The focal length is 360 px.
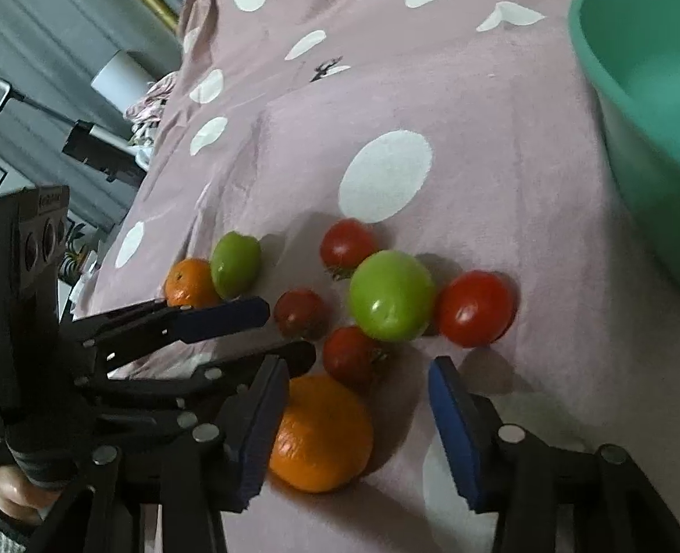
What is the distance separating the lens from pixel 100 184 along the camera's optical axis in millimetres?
1764

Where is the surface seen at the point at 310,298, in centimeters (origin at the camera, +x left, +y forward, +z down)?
(1.5, 17.9, 1.1)

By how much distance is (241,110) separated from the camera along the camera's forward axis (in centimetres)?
43.1

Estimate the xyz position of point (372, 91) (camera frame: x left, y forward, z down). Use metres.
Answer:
(-0.023, 0.245, -0.140)

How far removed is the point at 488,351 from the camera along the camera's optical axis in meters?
0.127

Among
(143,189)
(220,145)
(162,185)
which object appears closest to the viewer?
(220,145)

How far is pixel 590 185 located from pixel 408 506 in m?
0.138

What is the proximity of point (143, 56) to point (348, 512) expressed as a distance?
144.9cm

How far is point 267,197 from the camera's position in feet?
0.928

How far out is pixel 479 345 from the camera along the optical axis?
0.417 feet

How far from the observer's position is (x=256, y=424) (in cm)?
8.3

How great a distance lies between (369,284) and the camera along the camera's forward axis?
0.436 feet

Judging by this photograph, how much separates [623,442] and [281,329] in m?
0.161

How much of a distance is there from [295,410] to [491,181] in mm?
135

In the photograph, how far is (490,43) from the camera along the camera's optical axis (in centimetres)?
18.4

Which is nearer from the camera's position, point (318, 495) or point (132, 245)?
point (318, 495)

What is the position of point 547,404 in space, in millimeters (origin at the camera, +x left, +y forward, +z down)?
(-64, 93, 40)

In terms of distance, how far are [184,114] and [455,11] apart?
486 mm

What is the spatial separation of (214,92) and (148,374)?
0.501m

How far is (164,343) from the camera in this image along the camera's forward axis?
0.176m

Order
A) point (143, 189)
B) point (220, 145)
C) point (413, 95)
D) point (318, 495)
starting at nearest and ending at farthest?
point (318, 495)
point (413, 95)
point (220, 145)
point (143, 189)

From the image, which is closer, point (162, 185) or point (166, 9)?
point (162, 185)
